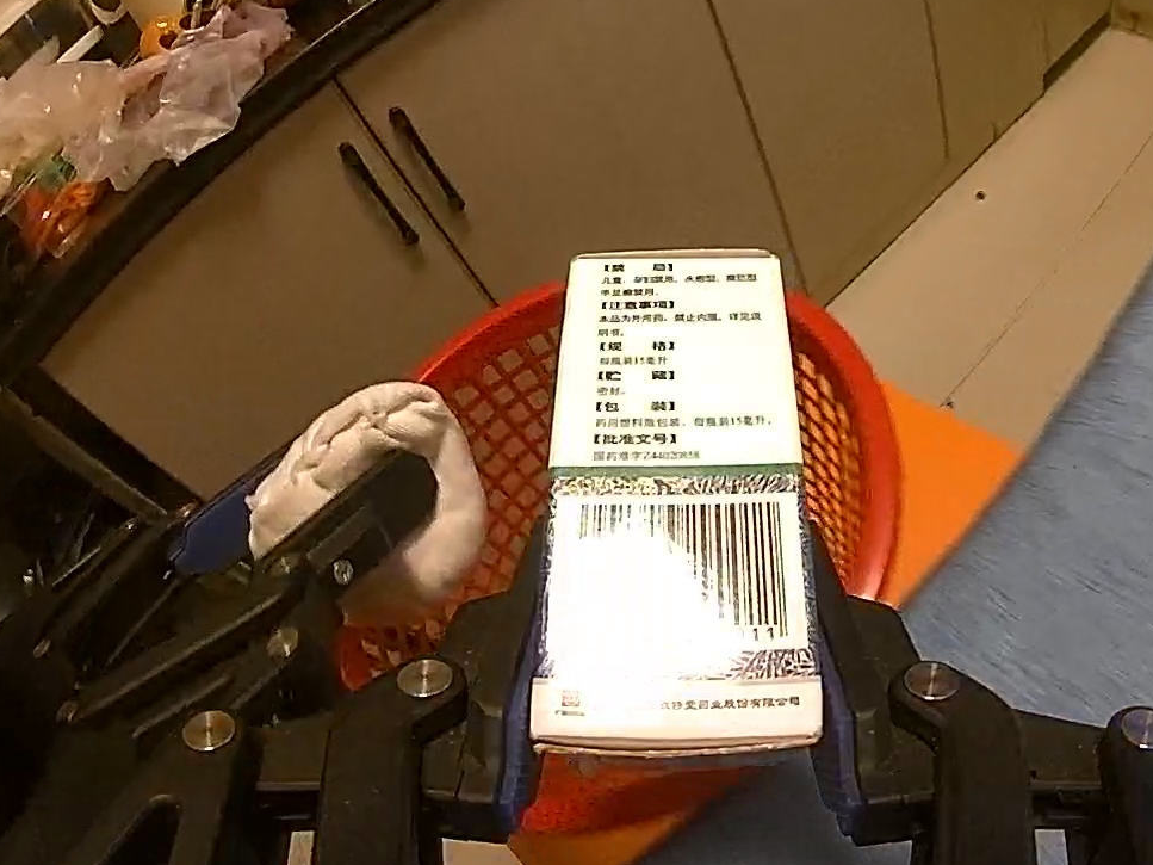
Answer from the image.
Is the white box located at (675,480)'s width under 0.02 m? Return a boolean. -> False
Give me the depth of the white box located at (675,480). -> Approx. 3.7 in
